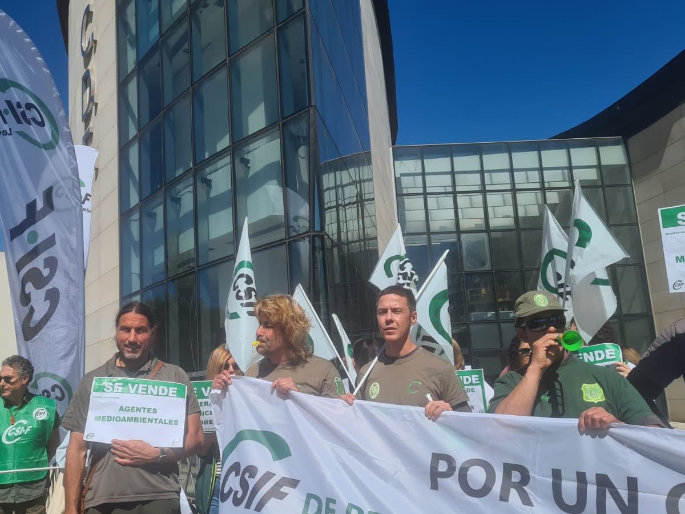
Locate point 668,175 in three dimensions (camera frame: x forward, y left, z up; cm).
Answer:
(2047, -1025, 256)

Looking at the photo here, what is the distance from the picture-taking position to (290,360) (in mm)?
3618

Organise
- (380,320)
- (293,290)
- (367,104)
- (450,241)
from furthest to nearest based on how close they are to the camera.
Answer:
(450,241) → (367,104) → (293,290) → (380,320)

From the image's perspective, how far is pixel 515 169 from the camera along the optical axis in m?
23.7

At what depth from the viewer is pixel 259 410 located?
342 cm

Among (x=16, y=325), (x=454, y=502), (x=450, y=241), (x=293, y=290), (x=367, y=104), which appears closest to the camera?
(x=454, y=502)

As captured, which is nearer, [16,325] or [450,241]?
[16,325]

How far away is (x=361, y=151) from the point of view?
640 inches

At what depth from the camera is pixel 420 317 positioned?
269 inches

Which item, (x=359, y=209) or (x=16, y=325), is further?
(x=359, y=209)

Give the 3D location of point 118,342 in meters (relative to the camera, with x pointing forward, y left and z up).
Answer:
(3.31, 1.22, -0.47)

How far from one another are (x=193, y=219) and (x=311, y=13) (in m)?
4.70

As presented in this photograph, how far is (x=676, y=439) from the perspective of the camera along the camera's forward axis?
240 cm

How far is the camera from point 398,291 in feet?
11.2

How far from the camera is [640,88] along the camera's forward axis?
20.3m

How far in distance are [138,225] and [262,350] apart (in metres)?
12.4

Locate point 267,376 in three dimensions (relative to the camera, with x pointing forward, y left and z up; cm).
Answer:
(363, 44, -70)

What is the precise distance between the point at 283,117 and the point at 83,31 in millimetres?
12213

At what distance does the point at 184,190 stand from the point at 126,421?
10737 mm

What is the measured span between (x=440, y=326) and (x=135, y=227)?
10.6 metres

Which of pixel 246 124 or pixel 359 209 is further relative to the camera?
pixel 359 209

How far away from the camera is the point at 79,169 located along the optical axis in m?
6.15

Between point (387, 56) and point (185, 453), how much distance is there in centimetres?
2591
